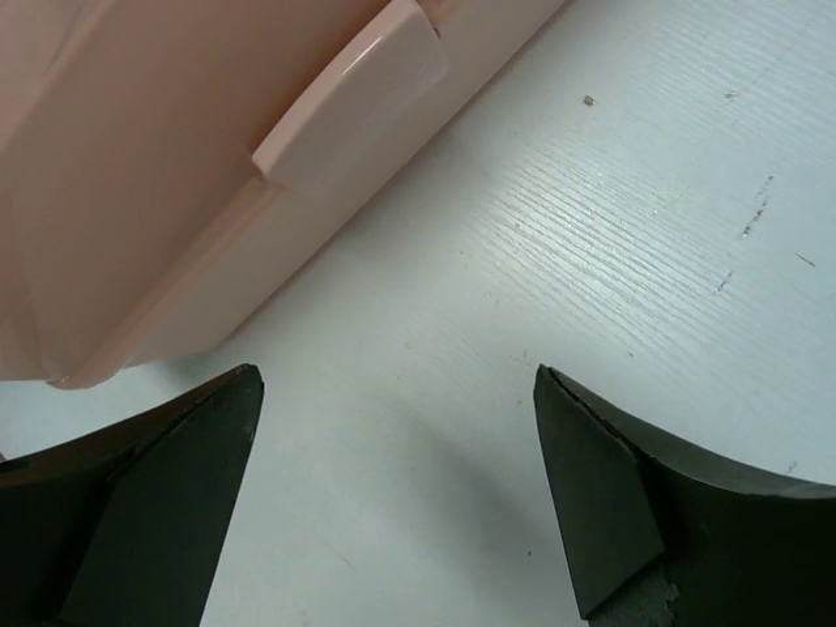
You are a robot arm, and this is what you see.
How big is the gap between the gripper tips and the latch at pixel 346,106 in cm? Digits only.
11.7
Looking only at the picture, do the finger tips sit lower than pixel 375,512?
no
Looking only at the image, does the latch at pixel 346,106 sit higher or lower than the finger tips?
higher
